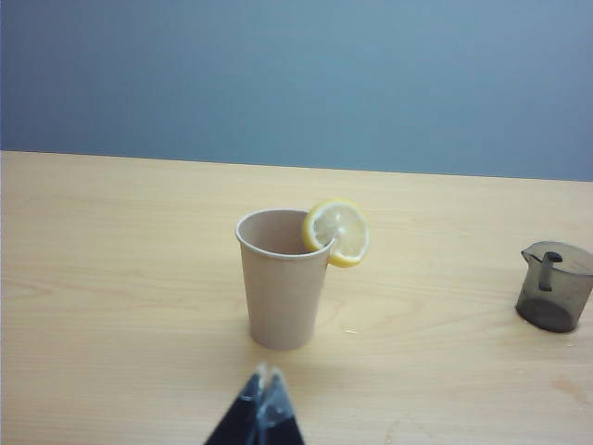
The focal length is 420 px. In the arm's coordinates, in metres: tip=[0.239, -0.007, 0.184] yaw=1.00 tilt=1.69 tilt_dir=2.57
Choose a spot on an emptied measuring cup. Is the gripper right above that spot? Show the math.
Emptied measuring cup: pixel (559, 278)
Going straight down, the gripper lands: below the picture
Error right in the picture: about 0.218 m
Error up in the picture: about 0.233 m
Picture right, in the arm's axes = (cos(yaw), sin(yaw)) = (cos(1.00), sin(1.00)) = (0.540, 0.841)
Picture up, in the arm's axes = (-sin(yaw), cos(yaw)) = (-0.841, 0.540)
Move = error right * picture right + error up * picture up = 0.218 * (0.540, 0.841) + 0.233 * (-0.841, 0.540) = (-0.078, 0.309) m
New position = tip + move = (0.239, -0.007) + (-0.078, 0.309) = (0.161, 0.302) m
Distance to move = sqrt((-0.078)^2 + 0.309^2) = 0.319 m
Lined up (within 0.02 m)? 0.319 >= 0.02, so no
